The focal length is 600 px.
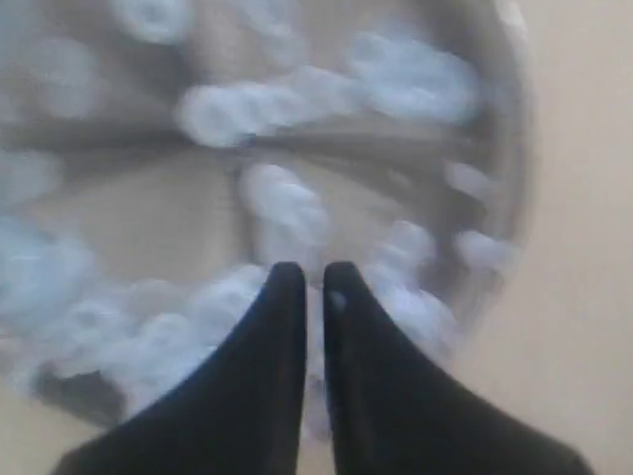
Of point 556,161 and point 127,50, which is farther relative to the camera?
point 556,161

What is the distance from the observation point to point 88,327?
199 mm

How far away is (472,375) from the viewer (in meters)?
0.249

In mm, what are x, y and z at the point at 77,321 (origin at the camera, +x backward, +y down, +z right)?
(-198, 27, -78)

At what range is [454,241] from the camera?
0.229 m

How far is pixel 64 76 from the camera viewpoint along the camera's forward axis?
0.573ft

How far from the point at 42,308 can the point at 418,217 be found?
0.432ft

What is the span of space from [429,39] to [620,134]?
9.3cm

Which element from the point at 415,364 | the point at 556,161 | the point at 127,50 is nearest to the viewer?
the point at 415,364

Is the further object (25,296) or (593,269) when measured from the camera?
(593,269)

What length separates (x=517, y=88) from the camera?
22.0cm

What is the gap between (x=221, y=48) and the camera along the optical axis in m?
0.185

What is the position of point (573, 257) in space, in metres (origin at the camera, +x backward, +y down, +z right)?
(-0.248, 0.008, 0.105)

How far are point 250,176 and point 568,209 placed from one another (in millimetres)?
130

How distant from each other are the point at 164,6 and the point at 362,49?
65mm

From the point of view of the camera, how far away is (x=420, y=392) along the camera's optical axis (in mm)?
76

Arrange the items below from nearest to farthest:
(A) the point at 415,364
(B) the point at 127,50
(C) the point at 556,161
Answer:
(A) the point at 415,364 → (B) the point at 127,50 → (C) the point at 556,161

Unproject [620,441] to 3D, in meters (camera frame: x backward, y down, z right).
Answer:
(-0.283, 0.092, 0.138)

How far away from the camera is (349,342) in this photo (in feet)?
0.301

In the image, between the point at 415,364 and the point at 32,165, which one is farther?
the point at 32,165

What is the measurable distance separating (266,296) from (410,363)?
3.7 cm

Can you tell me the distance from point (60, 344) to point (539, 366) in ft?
0.614

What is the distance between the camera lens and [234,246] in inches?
8.06
